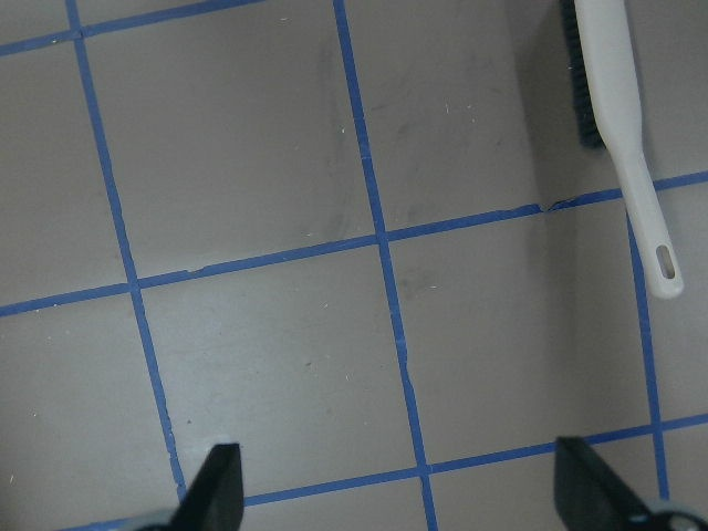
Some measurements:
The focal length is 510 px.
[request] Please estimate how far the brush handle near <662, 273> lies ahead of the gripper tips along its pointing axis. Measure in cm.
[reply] About 25.4 centimeters, forward only.
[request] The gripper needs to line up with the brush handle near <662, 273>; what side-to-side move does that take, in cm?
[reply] 22.9 centimeters to the right.
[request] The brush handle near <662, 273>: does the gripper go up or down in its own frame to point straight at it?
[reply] The gripper should go up.
